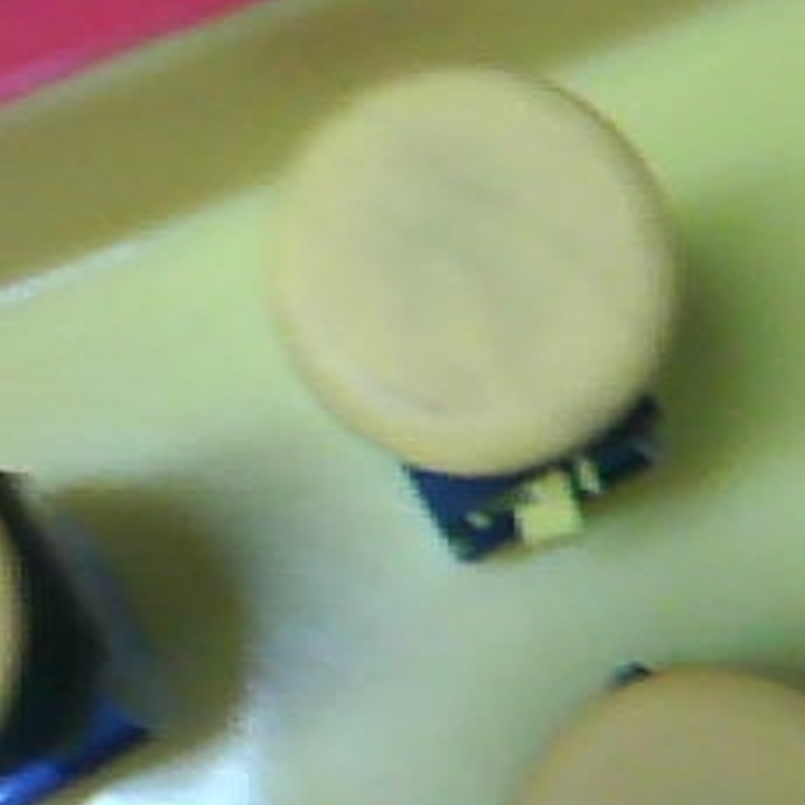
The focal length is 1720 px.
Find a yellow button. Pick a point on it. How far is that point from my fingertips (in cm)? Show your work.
Where the fingertips would meet: pixel (424, 786), depth: about 11.7 cm
Yellow button: pixel (474, 239), depth: about 15.7 cm
Forward = object depth - fingertip depth = 15.7 - 11.7 = 4.0 cm
Right of the fingertips: about 0.6 cm
Down from the fingertips: about -3.9 cm
Distance = sqrt(forward^2 + right^2 + down^2) = sqrt(4.0^2 + 0.6^2 + (-3.9)^2) = 5.6 cm
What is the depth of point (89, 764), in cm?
20.4
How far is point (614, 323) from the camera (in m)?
0.155
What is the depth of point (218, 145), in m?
0.232
